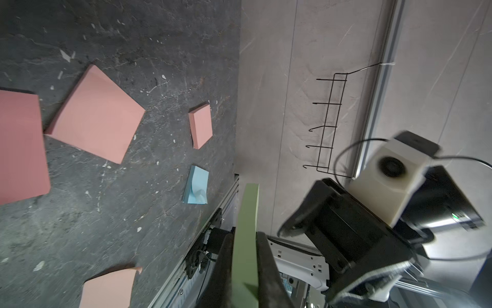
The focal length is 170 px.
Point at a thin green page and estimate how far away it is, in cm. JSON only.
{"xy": [245, 265], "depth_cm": 6.4}
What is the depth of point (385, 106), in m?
0.574
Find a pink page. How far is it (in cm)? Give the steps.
Position in the image: (96, 122)
Edge pixels: (81, 149), (121, 89)
Apparent span = √((121 − 81)² + (149 − 89)²) = 72 px
Real span ≈ 7.4 cm
Distance = focal length × real span ÷ apparent span = 170 × 7.4 ÷ 72 = 17.5 cm
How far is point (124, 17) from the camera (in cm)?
19.9
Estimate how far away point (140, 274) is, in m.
0.277
